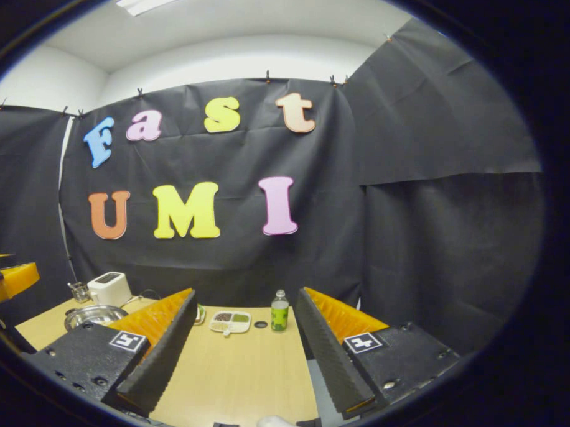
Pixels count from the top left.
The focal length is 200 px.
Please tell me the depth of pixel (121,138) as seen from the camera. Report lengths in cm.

82.5 cm

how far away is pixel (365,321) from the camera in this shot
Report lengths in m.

0.095 m

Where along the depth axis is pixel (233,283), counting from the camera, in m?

0.934 m

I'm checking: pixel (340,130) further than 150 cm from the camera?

no

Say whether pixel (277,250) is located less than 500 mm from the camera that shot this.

no

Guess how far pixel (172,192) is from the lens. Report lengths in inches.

35.2 in

